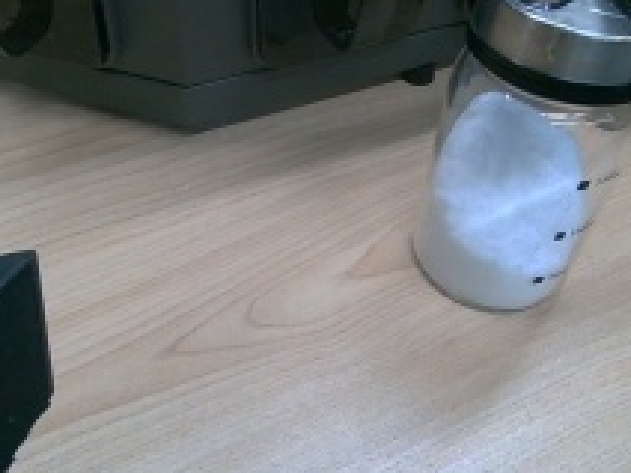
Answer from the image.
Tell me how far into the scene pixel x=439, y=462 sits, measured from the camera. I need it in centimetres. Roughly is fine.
18

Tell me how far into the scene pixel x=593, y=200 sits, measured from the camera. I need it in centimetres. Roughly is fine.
19

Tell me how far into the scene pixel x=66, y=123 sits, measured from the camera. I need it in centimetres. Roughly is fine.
28

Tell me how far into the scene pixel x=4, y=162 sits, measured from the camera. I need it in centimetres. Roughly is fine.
26

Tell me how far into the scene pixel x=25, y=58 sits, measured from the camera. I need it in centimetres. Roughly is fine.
27

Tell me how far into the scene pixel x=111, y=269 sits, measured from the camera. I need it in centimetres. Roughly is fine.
23

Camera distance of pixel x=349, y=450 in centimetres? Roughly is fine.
18

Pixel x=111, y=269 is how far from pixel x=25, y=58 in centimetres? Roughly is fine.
11

